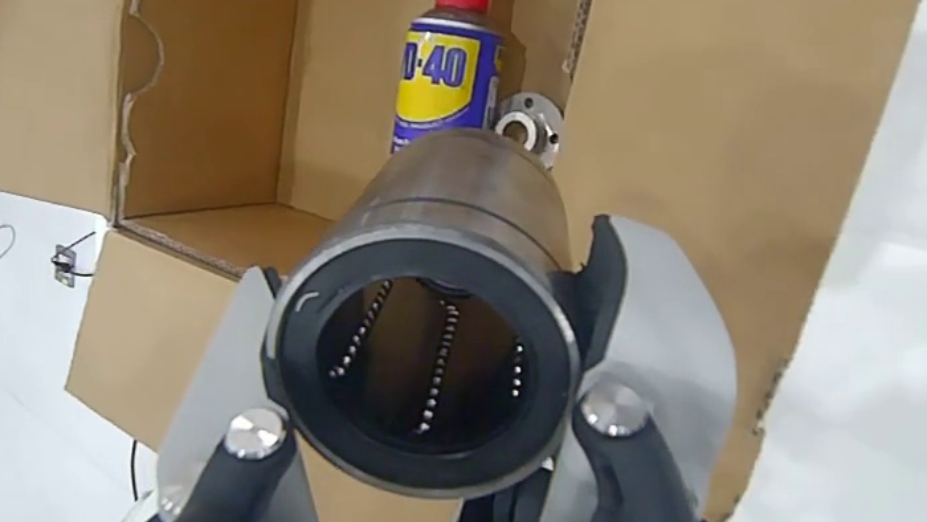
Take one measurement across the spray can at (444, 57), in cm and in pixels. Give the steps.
True span ≈ 6.1 cm
Edges: (403, 54), (498, 63)
Span in the image = √((498 - 403)² + (63 - 54)²) = 95 px
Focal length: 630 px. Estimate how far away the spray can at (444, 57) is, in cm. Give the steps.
Depth = focal length × true span / span in the image = 630 × 6.1 / 95 = 40.5 cm
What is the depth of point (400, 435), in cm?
11.0
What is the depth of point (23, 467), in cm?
210.1
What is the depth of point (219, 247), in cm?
42.7
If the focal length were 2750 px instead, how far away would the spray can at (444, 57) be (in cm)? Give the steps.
Depth = focal length × true span / span in the image = 2750 × 6.1 / 95 = 176.6 cm
